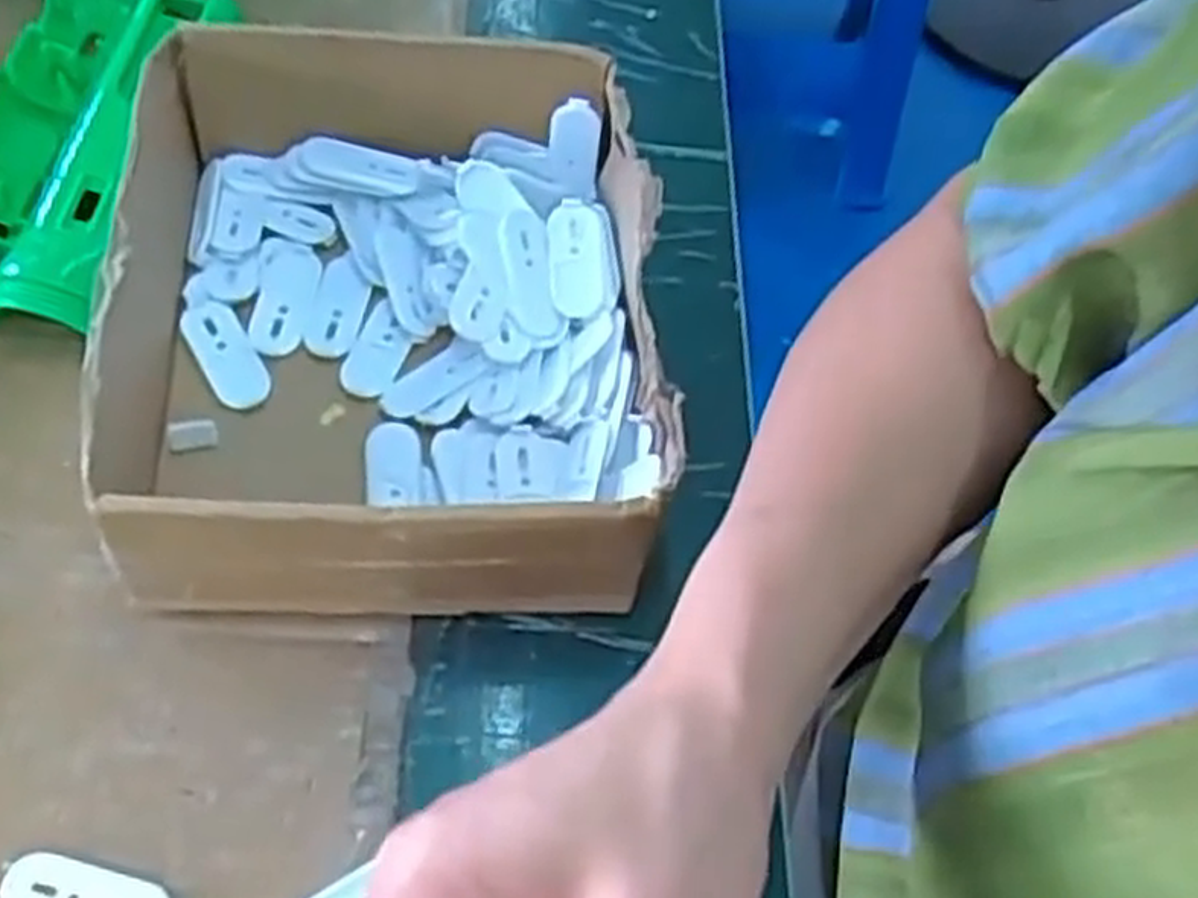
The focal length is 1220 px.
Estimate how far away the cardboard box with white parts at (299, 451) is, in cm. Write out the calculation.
Edges: (82, 406), (682, 406)
True span ≈ 21.1 cm
Apparent span = 682 - 82 = 600 px
Distance from the camera = focal length * true span / apparent span = 1220 * 21.1 / 600 = 42.9 cm
